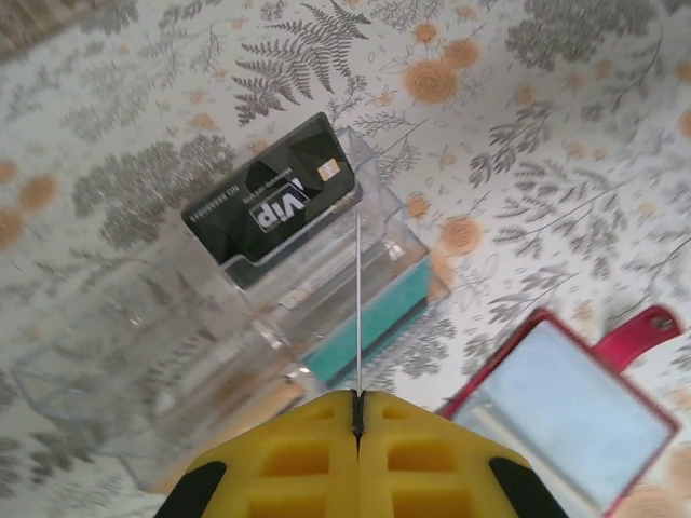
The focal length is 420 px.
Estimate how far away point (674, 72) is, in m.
0.349
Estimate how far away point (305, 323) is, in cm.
28.8
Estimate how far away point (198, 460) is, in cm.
6.5
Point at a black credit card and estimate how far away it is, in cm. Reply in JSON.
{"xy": [253, 220], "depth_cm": 21.2}
